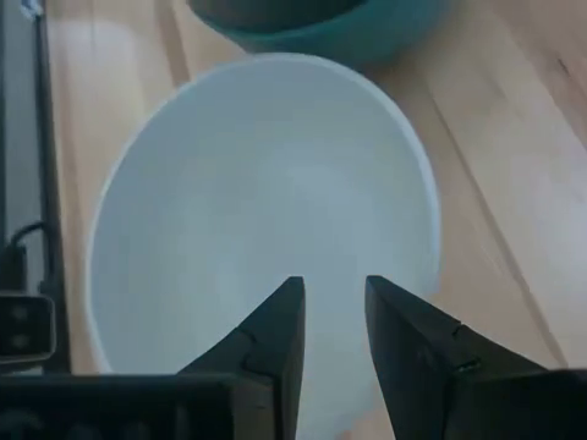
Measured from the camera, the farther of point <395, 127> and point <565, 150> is point <565, 150>.
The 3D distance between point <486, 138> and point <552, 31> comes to 5.8 centimeters.
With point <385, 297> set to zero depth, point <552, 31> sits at 9.2 centimeters.
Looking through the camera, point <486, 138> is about 18.4 centimeters away.
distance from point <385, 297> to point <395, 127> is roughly 6.4 centimeters
